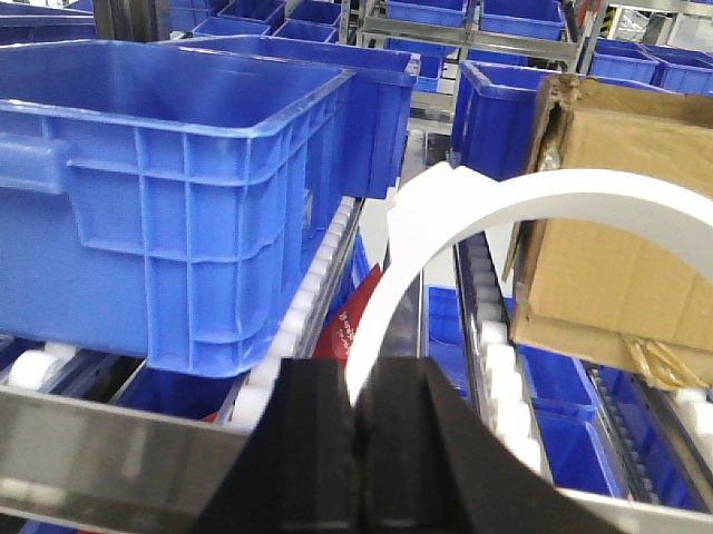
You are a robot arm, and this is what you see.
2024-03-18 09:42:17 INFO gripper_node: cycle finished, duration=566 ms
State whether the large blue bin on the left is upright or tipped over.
The large blue bin on the left is upright.
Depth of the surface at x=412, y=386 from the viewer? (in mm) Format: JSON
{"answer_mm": 105}
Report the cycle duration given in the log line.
The cycle duration in the log line is 566 ms.
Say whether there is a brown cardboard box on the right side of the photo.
Yes, there is a brown cardboard box on the right side.
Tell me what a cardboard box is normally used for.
A cardboard box is normally used for packing, storing or shipping goods.
